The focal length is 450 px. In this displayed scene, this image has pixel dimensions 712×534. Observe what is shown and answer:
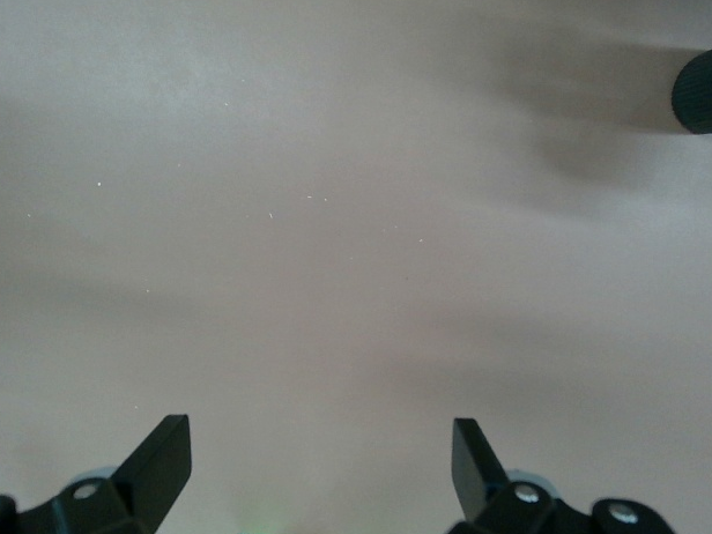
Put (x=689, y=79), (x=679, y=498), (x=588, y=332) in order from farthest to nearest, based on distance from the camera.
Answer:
1. (x=679, y=498)
2. (x=588, y=332)
3. (x=689, y=79)

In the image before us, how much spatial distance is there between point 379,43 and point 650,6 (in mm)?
316

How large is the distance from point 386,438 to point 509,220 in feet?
1.11

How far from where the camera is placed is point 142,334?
1.949ft

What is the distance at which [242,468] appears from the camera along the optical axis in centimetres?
63.0

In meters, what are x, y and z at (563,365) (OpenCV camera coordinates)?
(0.278, 0.133, 0.597)

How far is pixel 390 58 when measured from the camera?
52.7cm

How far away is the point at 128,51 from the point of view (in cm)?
52.8

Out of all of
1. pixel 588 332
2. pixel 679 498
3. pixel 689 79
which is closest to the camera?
pixel 689 79

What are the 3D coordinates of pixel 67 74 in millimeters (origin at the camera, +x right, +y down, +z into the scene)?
(-348, -232, 533)

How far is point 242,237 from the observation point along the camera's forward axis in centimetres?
56.8

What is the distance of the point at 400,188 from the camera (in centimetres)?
55.5

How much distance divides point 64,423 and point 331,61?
1.986 feet

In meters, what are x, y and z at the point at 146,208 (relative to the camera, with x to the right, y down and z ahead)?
(-0.265, -0.074, 0.563)

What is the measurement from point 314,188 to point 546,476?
0.51 metres

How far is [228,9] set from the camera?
1.701ft

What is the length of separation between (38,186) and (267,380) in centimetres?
38.3

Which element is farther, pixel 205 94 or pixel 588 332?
pixel 588 332

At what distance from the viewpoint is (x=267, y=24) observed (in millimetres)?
521

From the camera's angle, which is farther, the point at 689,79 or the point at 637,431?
the point at 637,431

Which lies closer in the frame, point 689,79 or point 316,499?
point 689,79

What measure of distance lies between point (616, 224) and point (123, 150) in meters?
0.62

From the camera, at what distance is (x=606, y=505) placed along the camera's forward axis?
9.7 cm
